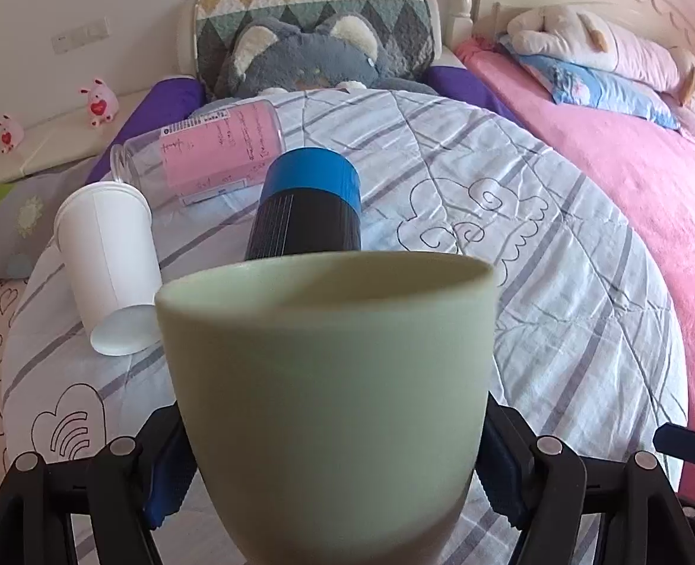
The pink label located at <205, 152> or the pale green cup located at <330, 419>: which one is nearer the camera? the pale green cup
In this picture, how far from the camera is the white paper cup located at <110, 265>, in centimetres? 16.7 cm
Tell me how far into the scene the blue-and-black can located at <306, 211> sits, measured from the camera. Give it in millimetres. 183 mm
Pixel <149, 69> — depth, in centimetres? 96.9 cm
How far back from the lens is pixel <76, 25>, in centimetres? 76.3 cm
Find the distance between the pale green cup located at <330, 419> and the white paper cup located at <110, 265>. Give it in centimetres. 16.8 cm
